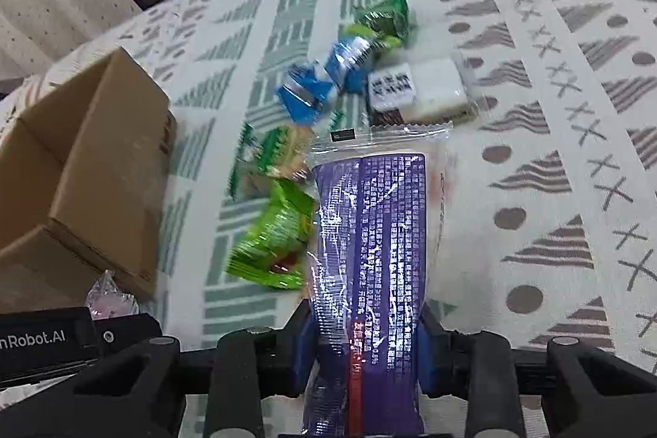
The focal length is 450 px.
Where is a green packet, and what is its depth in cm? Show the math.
Position in the image: (267, 257)
Edge pixels: (262, 284), (293, 183)
Span in the image = √((293 - 262)² + (284 - 183)²) = 106 px
Actual span ≈ 5.7 cm
Distance from the camera = focal length · actual span / span in the image = 450 · 5.7 / 106 = 24.2 cm
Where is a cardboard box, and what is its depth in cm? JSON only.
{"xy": [69, 198], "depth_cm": 21.6}
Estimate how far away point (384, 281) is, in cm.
13.1
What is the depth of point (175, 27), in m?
0.55
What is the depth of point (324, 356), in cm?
12.5
